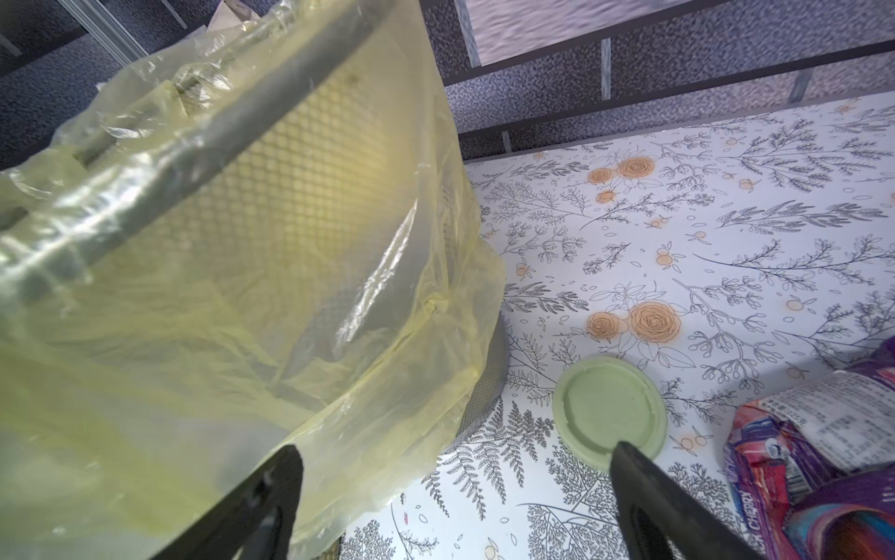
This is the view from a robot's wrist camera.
Estimate the sideways and vertical offset of the bin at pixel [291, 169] from the gripper's line of sight. Report lengths in cm. No need to be exact. Answer in a sentence.
For the TCP to aim directly at the bin, the required in-plane correction is 4 cm to the left and 8 cm up.
How far are the fingers' ends from the green lid? Report lengths in cm. No need to be exact. Answer in a sentence.
Right now, the green lid is 20 cm from the gripper tips.
Could you estimate how far the bin is from the camera? Report lengths in cm. No need to be exact. Answer in a sentence.
Judging by eye, the bin is 8 cm from the camera.
